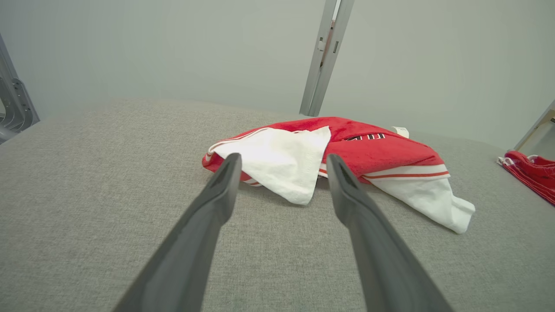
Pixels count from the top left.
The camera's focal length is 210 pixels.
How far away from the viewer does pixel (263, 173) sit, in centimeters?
22.8 centimeters, roughly.
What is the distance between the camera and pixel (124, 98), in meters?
I'd estimate 0.406 meters.
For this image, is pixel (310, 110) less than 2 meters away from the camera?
yep
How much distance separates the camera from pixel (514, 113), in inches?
About 32.4 inches.
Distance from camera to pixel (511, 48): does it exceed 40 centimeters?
yep
